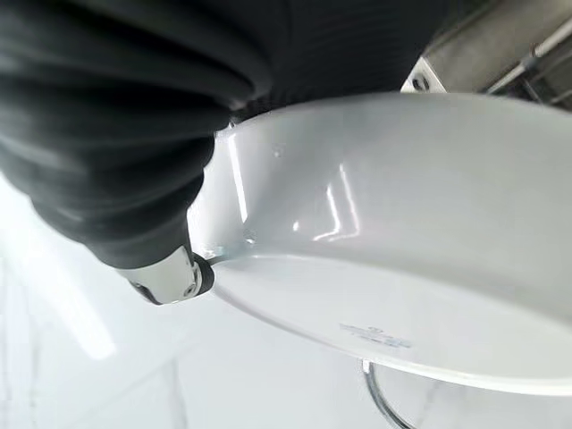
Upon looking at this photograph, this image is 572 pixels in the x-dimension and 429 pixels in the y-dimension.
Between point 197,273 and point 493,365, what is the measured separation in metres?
0.174

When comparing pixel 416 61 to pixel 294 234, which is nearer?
pixel 416 61

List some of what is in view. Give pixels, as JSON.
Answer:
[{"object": "dish", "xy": [401, 268]}]

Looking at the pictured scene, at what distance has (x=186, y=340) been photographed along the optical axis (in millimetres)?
625

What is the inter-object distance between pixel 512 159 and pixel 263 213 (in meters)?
0.071

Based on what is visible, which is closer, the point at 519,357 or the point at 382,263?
the point at 382,263

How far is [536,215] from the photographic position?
2.80 inches

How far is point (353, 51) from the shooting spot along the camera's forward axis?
0.063 metres

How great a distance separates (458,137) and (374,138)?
2.1 centimetres

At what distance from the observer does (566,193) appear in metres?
0.062

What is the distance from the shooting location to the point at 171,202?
0.063 metres

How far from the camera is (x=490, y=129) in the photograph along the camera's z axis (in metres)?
0.068

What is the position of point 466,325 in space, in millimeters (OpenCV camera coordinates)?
(97, 48, 142)

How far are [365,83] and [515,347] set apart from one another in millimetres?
137

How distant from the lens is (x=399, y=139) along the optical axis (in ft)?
0.263

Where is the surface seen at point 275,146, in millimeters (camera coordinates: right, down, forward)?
(1, -28, 94)

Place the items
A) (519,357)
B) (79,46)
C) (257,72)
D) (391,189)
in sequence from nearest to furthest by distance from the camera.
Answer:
(79,46) → (257,72) → (391,189) → (519,357)

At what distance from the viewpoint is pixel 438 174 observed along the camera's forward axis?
7.8 cm
